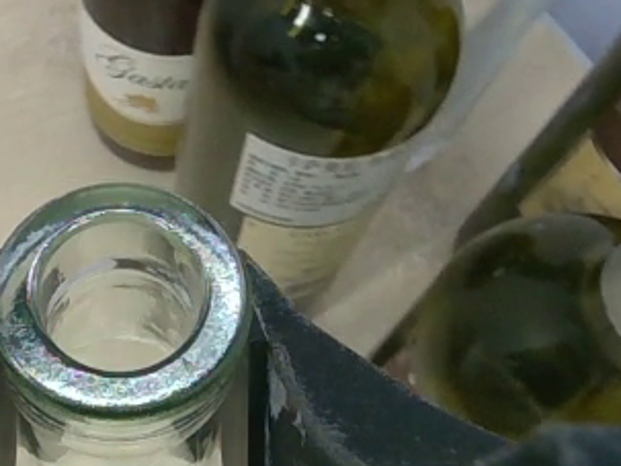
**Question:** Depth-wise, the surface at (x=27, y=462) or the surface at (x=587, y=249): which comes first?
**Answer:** The surface at (x=27, y=462).

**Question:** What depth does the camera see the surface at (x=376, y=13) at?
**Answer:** 225 mm.

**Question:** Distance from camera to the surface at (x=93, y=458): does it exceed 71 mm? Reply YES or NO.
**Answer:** YES.

